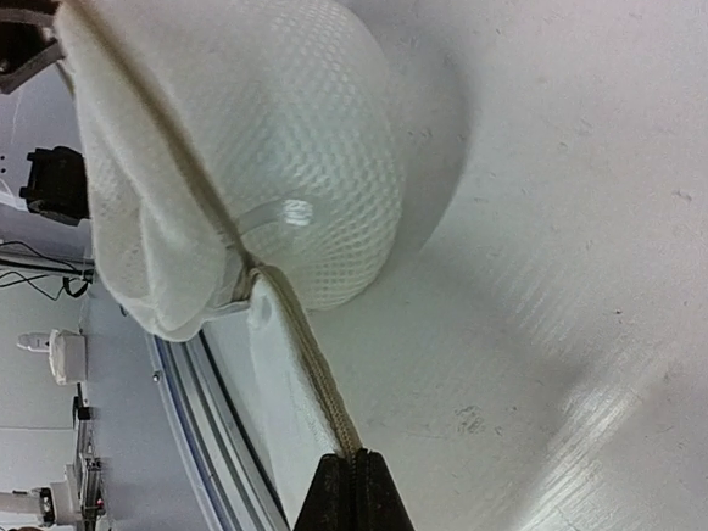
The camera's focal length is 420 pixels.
Q: How far from pixel <313, 162> is pixel <693, 180>?
A: 40.9 cm B: 22.7 cm C: 7.0 cm D: 12.6 cm
A: D
Q: Depth to pixel <693, 180>, please.
A: 10.0 cm B: 19.0 cm
A: A
Q: What's the length of the vector from pixel <117, 402> to pixel <160, 289>?
A: 49.6 cm B: 83.9 cm
A: A
Q: Quick one: pixel <117, 402> nearer the lens than pixel <351, 88>?
A: Yes B: No
A: B
Q: Of pixel <146, 376> and pixel <587, 291>, is the latter farther from the camera?
A: Yes B: No
A: B
Q: Find the distance between pixel <313, 162> and the camera.
A: 20.5 cm B: 5.8 cm C: 13.5 cm D: 8.9 cm
A: C
Q: If I drew a straight line from pixel <587, 291> to pixel <351, 88>, how long would it be?
A: 21.4 cm B: 2.6 cm C: 10.5 cm D: 5.2 cm
A: C
